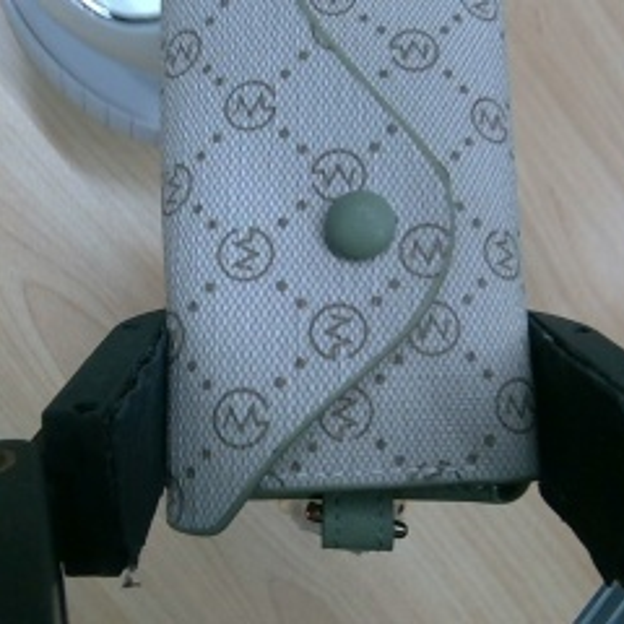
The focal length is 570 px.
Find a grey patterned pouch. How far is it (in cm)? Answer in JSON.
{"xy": [349, 386], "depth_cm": 8.4}
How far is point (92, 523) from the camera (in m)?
0.07
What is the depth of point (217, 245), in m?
0.09
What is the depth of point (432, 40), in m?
0.09
